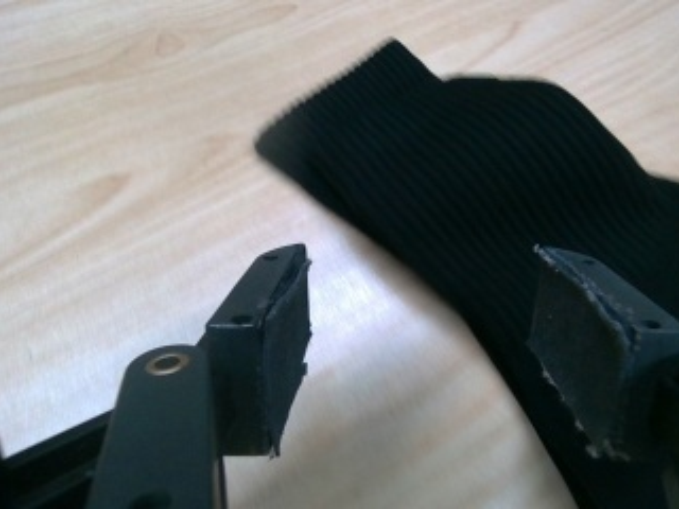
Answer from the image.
(1) Which has more distance from the camera: the spot at pixel column 194, row 145 or the spot at pixel column 105, row 319?
Solution: the spot at pixel column 194, row 145
(2) Where along the depth axis is the spot at pixel column 255, row 367, counting from the camera? Round it.
Solution: 7 cm
(3) Checking: how far is the spot at pixel column 338, row 334 from my camera right now? Round it.
Solution: 13 cm
(4) how far away is the spot at pixel column 225, row 232 from the camera in this shot
Round it.
Solution: 15 cm
(5) From this vantage point, how far off is the spot at pixel column 28, row 340? Round it.
Solution: 13 cm
(6) Guess how far the spot at pixel column 612, row 158 is from the lens. Round it.
Solution: 15 cm
